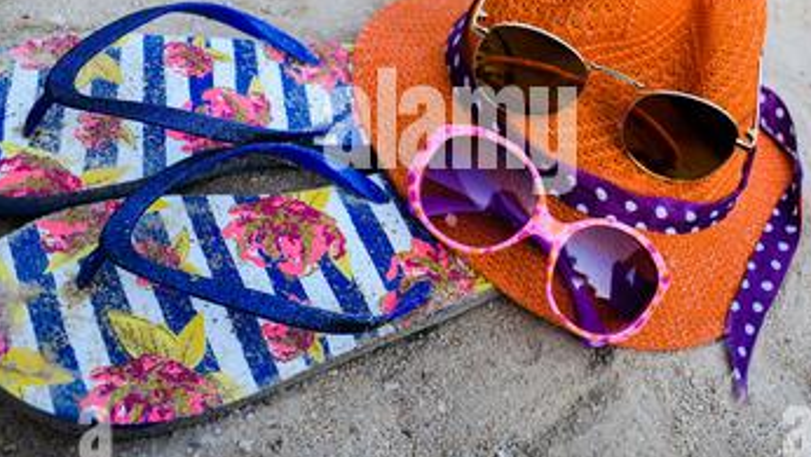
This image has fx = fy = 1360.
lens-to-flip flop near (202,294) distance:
58.6 cm.
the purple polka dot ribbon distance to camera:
64.9 cm.
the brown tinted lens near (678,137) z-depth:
62.6 cm.
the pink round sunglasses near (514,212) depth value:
64.8 cm.
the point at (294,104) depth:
70.0 cm.
